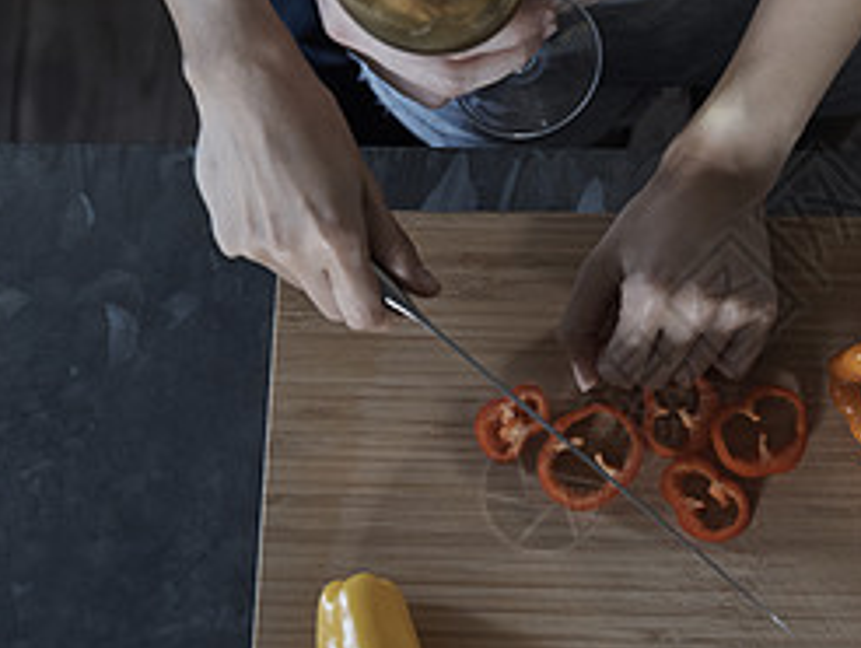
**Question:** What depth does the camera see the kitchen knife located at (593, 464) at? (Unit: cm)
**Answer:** 93.0 cm

